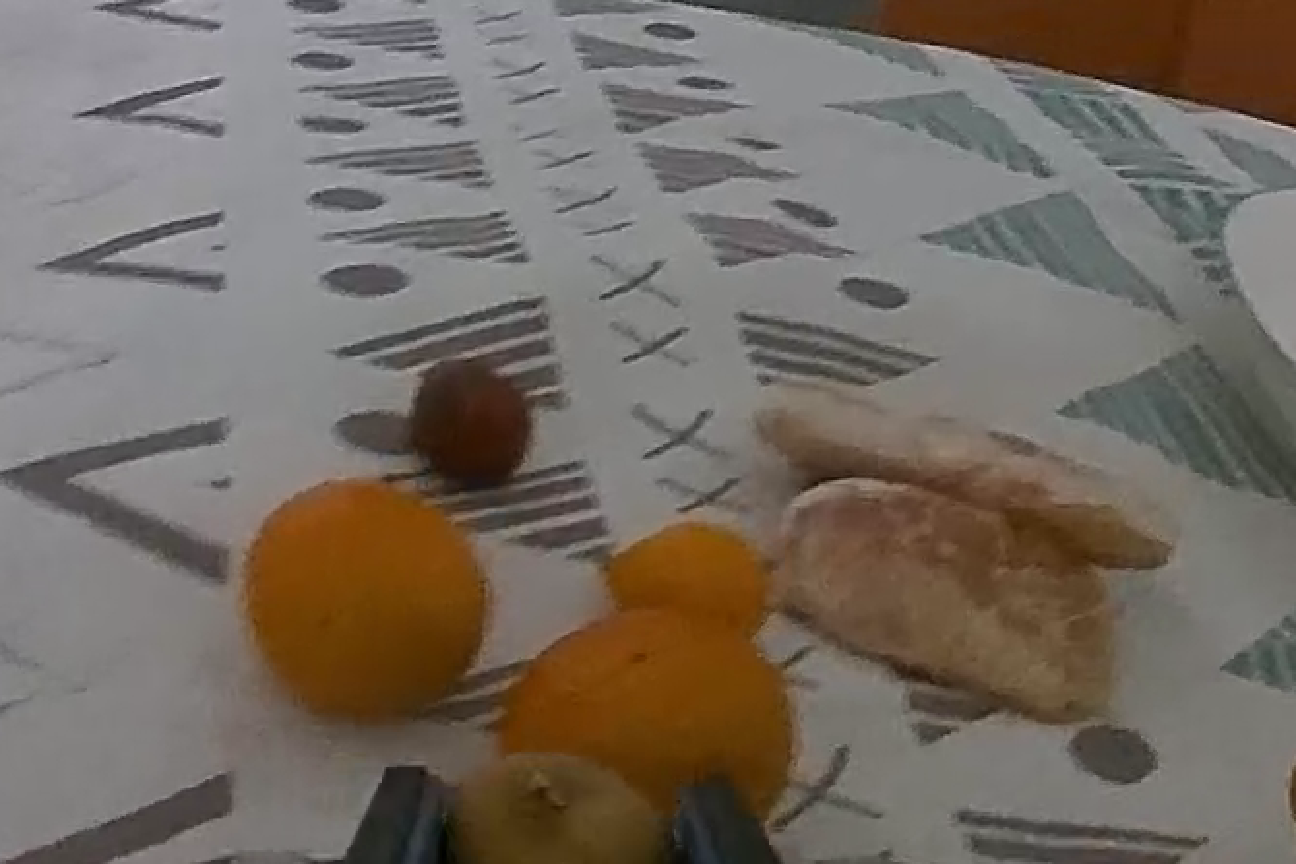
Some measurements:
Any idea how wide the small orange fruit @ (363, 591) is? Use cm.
~3.7 cm
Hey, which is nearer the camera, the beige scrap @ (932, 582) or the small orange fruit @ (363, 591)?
the small orange fruit
